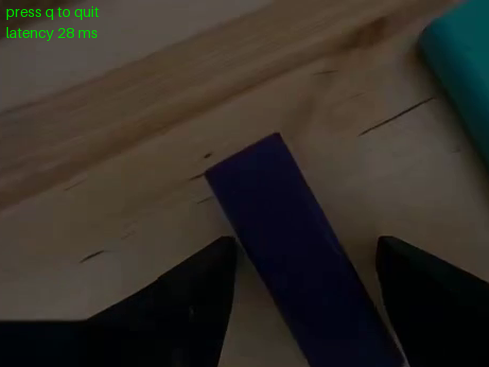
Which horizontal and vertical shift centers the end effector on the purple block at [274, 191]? Left by 11 millimeters / up by 24 millimeters
